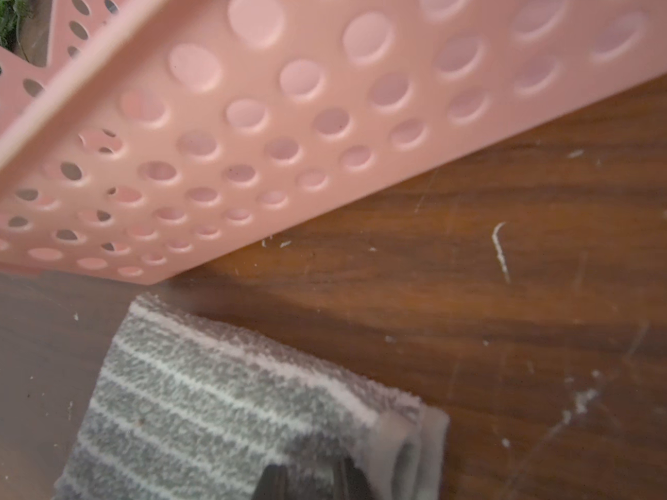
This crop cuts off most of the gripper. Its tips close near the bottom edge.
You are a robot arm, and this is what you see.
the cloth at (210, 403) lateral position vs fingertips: left 2.7 cm
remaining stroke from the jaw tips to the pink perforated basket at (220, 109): 2.1 cm
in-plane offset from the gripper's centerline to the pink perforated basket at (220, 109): left 1.7 cm, then up 8.6 cm
